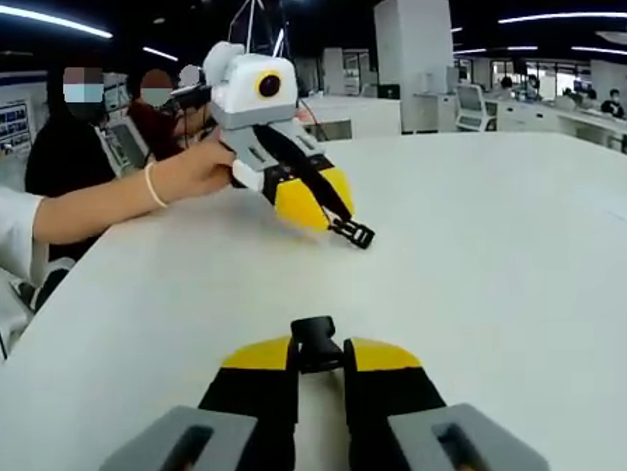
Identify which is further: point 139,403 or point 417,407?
point 139,403

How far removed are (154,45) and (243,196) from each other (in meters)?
5.909

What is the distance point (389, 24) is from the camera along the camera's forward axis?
3.901 m

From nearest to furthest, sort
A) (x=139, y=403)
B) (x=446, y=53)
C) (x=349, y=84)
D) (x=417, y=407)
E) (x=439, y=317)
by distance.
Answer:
(x=417, y=407)
(x=139, y=403)
(x=439, y=317)
(x=446, y=53)
(x=349, y=84)

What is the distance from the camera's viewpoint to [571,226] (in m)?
0.200

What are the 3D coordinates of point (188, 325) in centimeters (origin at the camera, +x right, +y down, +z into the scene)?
(-7.1, 5.3, 15.3)

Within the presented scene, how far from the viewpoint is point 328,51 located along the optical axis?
5.077m

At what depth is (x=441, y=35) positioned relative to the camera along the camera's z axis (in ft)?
12.227

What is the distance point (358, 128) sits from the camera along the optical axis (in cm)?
205.6

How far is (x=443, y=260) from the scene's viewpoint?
0.189 metres

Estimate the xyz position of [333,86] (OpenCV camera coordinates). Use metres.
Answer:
(0.383, -3.003, 5.393)

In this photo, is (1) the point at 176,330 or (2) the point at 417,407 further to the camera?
(1) the point at 176,330

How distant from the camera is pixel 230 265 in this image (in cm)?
20.8

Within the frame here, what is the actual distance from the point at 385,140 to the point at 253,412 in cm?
60.1

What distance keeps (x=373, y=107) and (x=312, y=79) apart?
399.3 centimetres

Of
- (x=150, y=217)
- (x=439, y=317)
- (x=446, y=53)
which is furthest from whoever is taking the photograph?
(x=446, y=53)

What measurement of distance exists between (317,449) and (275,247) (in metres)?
0.160

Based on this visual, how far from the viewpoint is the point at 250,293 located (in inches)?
7.01

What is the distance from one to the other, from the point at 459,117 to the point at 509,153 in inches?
118.13

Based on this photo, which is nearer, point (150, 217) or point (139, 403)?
point (139, 403)

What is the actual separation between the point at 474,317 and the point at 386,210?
0.495 feet

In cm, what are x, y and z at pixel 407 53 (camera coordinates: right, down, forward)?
(148.0, -285.5, 384.7)

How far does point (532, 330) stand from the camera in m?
0.118
